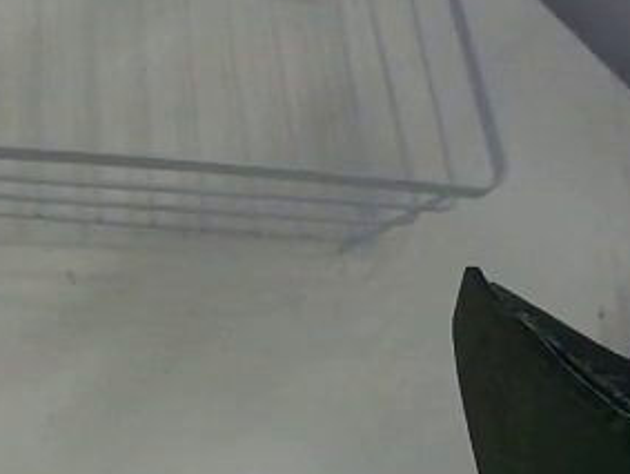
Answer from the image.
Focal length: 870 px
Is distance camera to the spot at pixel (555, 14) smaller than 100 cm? Yes
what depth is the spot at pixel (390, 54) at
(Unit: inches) 24.0 in
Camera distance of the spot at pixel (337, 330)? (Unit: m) 0.500 m
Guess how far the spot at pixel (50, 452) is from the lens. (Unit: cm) 40.2 cm
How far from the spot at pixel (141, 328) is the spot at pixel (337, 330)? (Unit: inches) 4.5 in
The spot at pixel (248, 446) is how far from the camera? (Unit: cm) 44.7 cm
